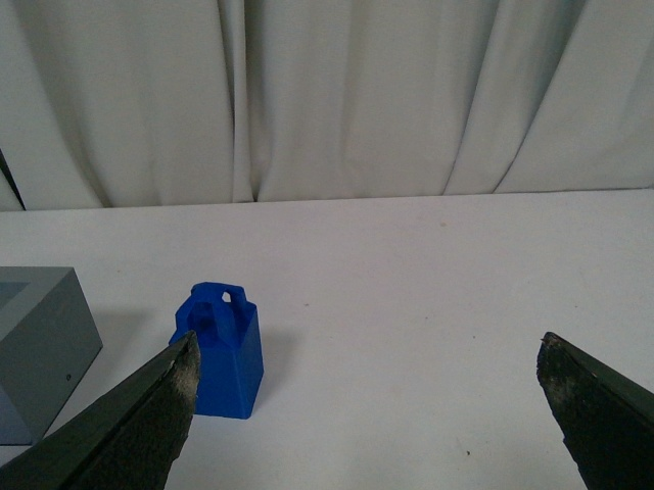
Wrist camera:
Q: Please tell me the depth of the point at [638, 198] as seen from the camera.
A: 62.6cm
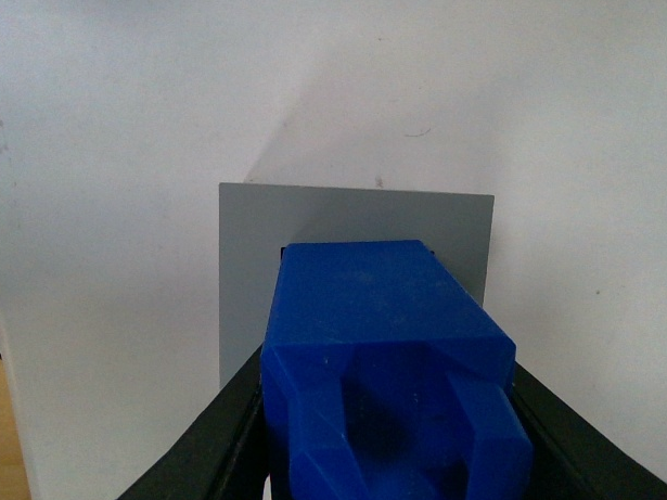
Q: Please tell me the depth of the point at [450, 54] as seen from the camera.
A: 21.8cm
